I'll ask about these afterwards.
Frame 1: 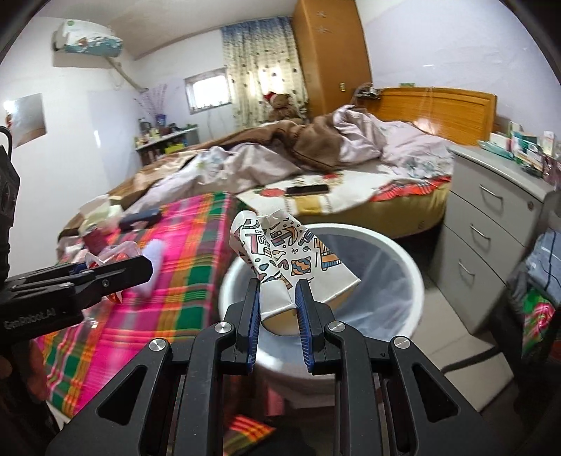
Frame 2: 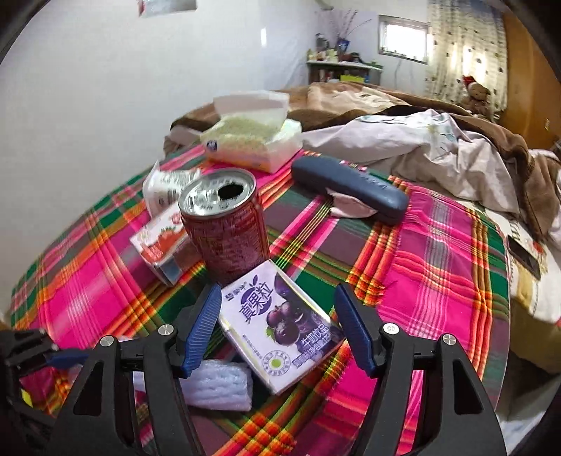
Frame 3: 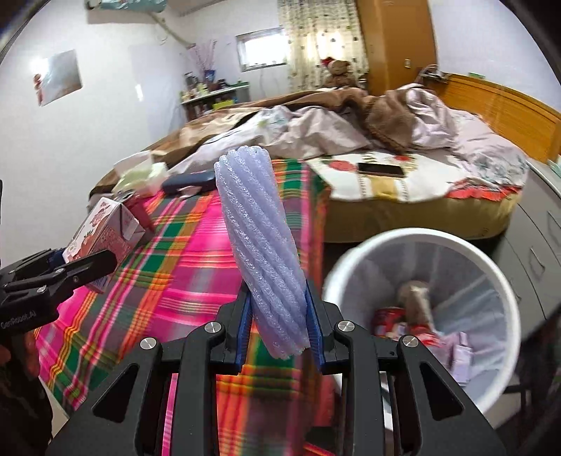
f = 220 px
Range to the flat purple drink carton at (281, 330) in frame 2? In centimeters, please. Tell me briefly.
Estimated at 10.6 centimetres.
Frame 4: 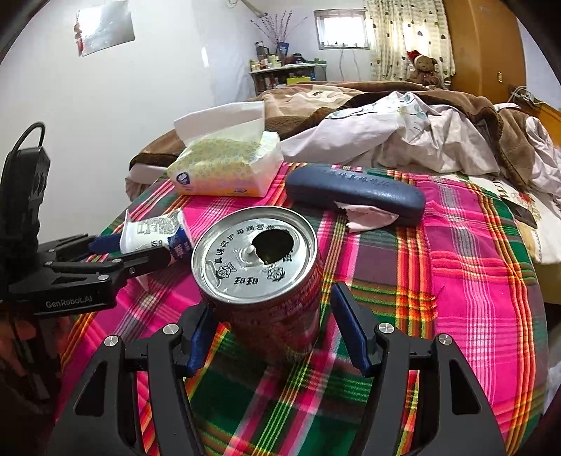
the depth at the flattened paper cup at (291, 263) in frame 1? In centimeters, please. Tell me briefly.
Its depth is about 12.7 centimetres.
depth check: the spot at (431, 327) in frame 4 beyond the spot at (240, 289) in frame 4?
Yes
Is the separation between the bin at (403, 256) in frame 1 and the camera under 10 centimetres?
No
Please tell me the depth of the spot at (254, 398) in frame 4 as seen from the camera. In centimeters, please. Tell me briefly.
Approximately 10.1 centimetres.
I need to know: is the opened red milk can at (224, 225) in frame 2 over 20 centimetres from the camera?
No
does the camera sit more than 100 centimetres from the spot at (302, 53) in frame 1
Yes
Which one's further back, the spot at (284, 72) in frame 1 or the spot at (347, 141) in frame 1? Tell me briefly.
The spot at (284, 72) in frame 1 is more distant.
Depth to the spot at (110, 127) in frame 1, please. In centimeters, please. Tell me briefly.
156.7 centimetres or so.
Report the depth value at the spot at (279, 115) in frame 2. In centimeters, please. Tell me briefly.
The depth is 25.3 centimetres.
